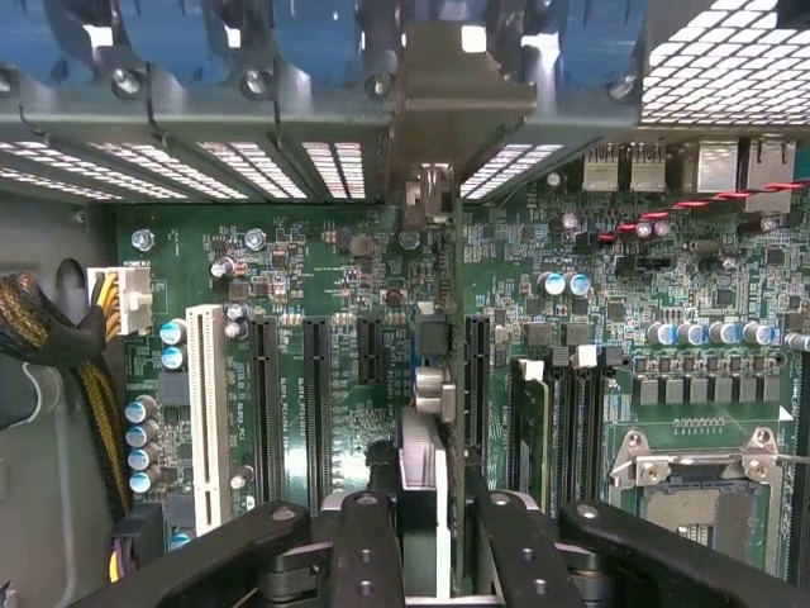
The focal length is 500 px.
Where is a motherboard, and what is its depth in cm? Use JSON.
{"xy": [634, 373], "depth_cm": 20.2}
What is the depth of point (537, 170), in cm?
12.5
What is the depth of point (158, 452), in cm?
19.2
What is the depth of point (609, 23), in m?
0.070
